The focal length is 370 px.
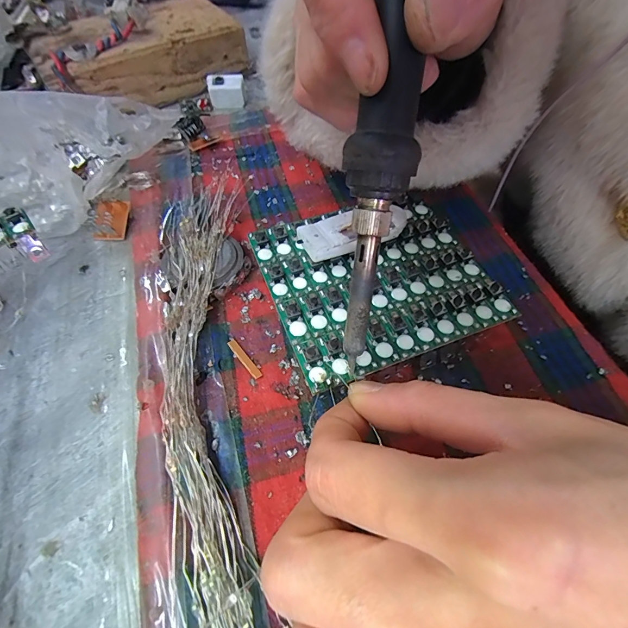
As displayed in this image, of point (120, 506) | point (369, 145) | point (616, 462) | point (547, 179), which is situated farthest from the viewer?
point (547, 179)

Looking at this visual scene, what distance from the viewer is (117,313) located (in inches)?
6.97

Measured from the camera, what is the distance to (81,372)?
0.161 m

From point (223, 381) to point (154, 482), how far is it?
0.044 meters

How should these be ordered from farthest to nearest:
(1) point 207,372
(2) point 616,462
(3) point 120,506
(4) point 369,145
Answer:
(1) point 207,372 → (3) point 120,506 → (4) point 369,145 → (2) point 616,462

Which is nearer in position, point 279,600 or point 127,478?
point 279,600

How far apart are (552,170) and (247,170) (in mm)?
170

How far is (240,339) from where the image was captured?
166 mm

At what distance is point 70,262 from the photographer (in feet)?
0.647

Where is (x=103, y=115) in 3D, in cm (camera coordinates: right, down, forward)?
(-11.7, -11.0, 20.6)

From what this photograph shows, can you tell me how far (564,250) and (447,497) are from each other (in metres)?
0.171

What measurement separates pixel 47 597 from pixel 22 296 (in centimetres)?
13.2

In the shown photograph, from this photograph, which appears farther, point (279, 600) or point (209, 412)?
point (209, 412)

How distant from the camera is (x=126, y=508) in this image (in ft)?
0.431

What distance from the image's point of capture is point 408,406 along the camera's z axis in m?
0.108

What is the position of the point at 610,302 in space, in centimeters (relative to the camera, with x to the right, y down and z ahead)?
(13.9, -0.5, 17.3)

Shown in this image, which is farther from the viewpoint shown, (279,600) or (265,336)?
(265,336)

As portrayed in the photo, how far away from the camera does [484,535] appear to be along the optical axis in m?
0.061

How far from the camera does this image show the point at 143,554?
0.392 ft

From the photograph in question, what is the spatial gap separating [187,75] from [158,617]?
0.327 metres

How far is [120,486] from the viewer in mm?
136

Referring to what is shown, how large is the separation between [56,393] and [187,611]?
101 mm

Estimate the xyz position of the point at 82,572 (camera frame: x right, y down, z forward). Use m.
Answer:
(-0.076, 0.085, 0.121)
